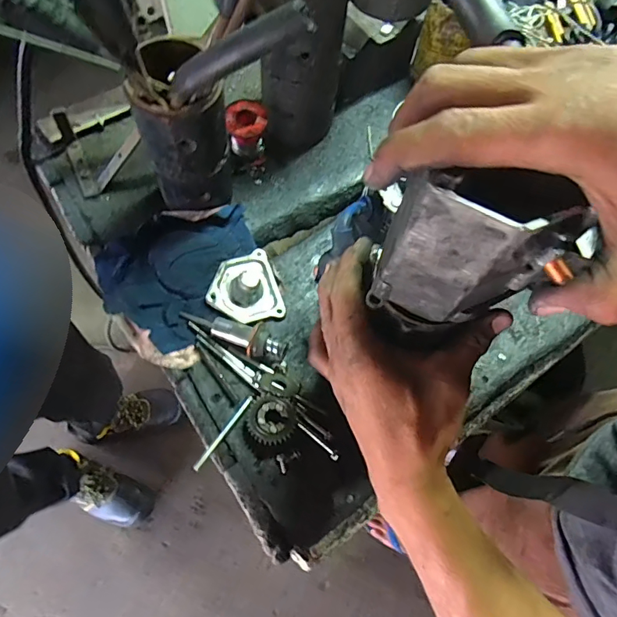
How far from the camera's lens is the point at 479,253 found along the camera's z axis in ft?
0.697

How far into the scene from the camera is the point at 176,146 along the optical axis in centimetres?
39.8

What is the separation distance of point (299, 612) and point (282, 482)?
0.871m

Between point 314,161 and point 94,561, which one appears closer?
point 314,161

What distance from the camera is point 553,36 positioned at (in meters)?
0.566

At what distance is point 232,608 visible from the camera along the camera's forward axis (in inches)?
42.86

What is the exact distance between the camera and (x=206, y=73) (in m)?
0.260

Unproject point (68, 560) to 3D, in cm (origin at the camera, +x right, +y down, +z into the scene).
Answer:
(-57.8, 60.8, 110.7)

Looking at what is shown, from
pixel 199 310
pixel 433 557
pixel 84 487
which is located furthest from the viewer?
pixel 84 487

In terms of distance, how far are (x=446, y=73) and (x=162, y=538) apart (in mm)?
1236

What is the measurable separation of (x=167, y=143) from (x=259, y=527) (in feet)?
1.133

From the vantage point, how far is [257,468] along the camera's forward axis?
1.400ft

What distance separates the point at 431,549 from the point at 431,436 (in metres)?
0.065

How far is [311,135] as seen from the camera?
0.561 meters

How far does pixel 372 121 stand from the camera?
0.600 m

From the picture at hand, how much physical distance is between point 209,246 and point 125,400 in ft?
2.615

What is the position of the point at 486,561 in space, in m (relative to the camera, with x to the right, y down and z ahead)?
(0.105, 0.150, 0.272)

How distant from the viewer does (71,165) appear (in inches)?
21.08

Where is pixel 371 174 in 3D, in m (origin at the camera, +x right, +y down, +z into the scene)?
(0.029, -0.061, 0.210)

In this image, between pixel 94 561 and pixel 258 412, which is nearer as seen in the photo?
pixel 258 412

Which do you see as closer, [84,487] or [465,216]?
[465,216]

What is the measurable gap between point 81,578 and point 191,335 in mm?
984

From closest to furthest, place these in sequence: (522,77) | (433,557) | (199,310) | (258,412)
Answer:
(522,77) → (433,557) → (258,412) → (199,310)
